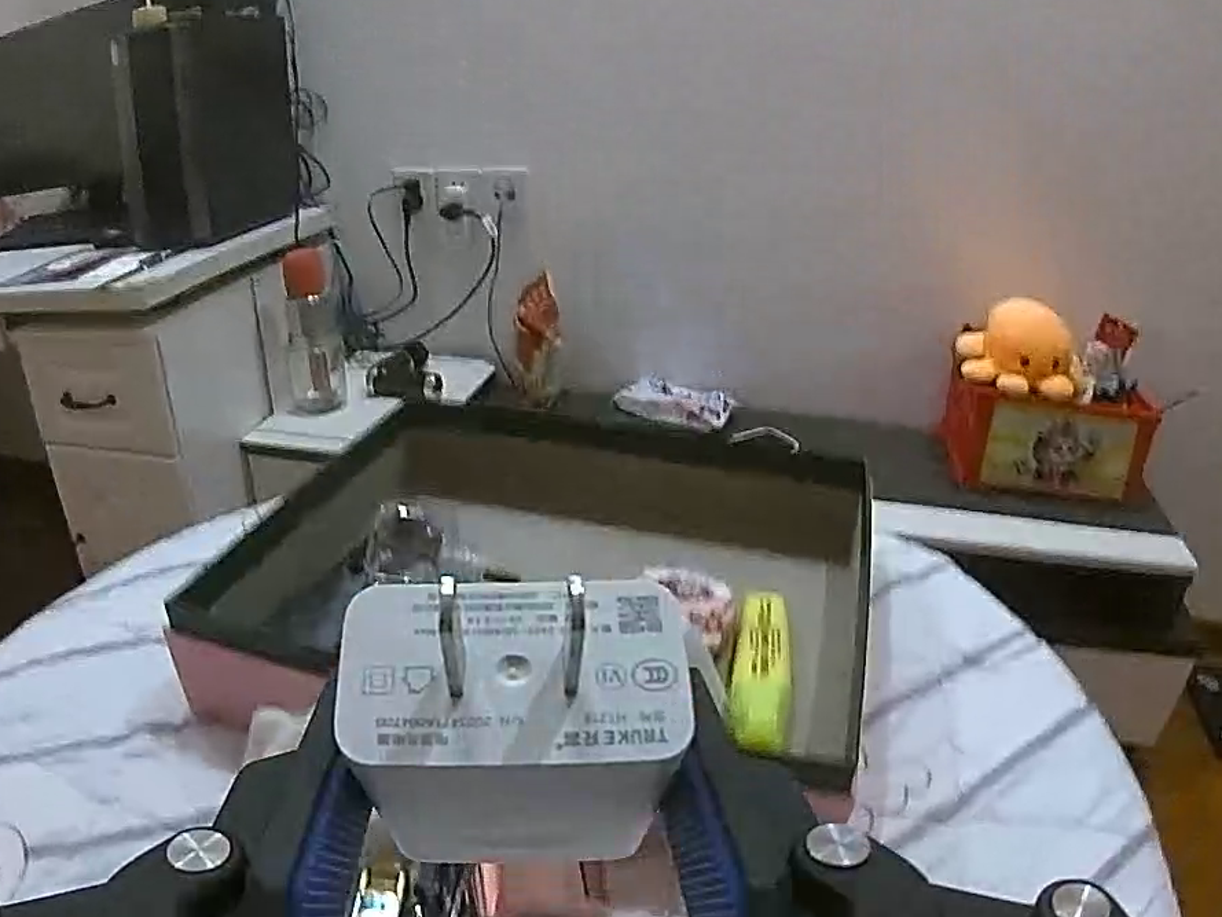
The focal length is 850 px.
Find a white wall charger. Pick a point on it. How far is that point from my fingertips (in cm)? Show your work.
Where the fingertips would meet: at (517, 712), depth ≈ 12.9 cm
White wall charger: at (513, 704), depth ≈ 9.7 cm
Forward = object depth - fingertip depth = 9.7 - 12.9 = -3.2 cm
Right of the fingertips ≈ -0.1 cm
Down from the fingertips ≈ -1.0 cm
Total distance = sqrt(forward^2 + right^2 + down^2) = sqrt((-3.2)^2 + (-0.1)^2 + (-1.0)^2) = 3.4 cm
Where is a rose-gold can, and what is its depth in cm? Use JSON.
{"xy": [539, 890], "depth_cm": 22.7}
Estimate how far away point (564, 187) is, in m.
1.326
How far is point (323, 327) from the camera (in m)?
1.279
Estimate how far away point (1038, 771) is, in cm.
28.6
